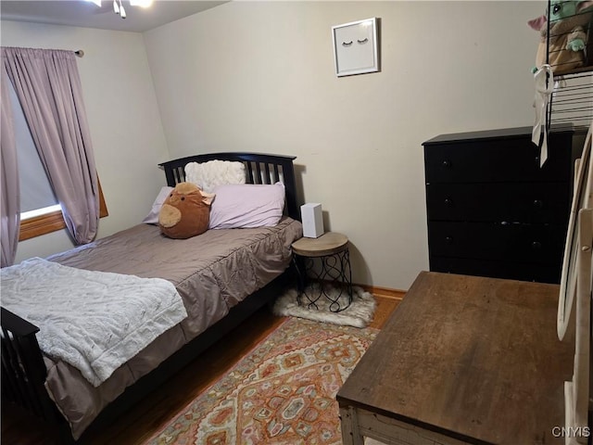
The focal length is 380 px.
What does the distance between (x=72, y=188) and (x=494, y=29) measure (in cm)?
301

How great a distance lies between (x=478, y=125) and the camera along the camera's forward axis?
2.23 m

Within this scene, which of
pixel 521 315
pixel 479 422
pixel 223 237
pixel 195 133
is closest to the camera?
pixel 479 422

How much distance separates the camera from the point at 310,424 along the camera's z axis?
1.75m

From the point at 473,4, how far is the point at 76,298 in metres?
2.57

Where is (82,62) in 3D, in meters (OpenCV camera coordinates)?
(-1.69, -1.26, 3.01)

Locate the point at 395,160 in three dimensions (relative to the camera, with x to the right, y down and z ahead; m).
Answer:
(0.66, -0.41, 2.56)

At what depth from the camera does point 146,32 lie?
3365 millimetres

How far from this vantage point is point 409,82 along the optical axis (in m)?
2.38

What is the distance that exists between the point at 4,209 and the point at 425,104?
9.34 ft

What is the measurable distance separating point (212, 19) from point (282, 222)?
1679mm

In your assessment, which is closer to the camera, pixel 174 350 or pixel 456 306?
pixel 456 306

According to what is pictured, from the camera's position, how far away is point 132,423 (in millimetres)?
1910

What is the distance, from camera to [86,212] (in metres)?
3.04

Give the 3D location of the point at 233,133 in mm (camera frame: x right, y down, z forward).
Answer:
(-533, -743, 3217)

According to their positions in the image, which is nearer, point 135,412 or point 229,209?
point 135,412

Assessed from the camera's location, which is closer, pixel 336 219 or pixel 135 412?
pixel 135 412

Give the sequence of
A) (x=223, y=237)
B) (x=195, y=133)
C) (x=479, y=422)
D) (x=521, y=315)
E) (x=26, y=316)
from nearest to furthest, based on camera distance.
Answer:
(x=479, y=422), (x=521, y=315), (x=26, y=316), (x=223, y=237), (x=195, y=133)

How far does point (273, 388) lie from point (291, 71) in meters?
2.10

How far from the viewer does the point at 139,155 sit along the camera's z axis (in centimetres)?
346

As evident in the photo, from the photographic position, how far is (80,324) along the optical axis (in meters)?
1.60

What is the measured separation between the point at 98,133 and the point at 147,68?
2.59 ft

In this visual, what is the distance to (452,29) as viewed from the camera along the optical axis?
85.6 inches
